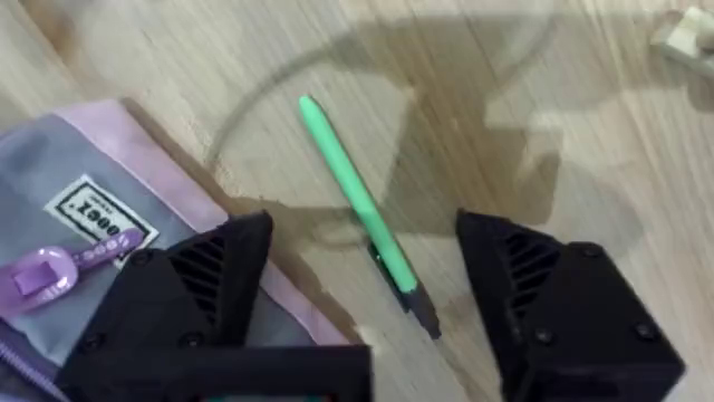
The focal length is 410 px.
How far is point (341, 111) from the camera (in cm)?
20.0
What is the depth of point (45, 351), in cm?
14.3
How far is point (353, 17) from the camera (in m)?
0.19
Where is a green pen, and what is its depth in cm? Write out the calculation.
Pixel: (413, 296)
Edge pixels: (300, 99), (436, 338)
Span in pixels = √((436 - 300)² + (338 - 99)²) = 275 px
Actual span ≈ 14.7 cm
Depth = focal length · actual span / span in pixels = 410 · 14.7 / 275 = 21.9 cm
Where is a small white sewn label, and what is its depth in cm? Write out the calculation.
Pixel: (85, 207)
Edge pixels: (87, 239), (117, 199)
Span in pixels = √((117 - 87)² + (239 - 199)²) = 50 px
Actual span ≈ 1.9 cm
Depth = focal length · actual span / span in pixels = 410 · 1.9 / 50 = 15.6 cm
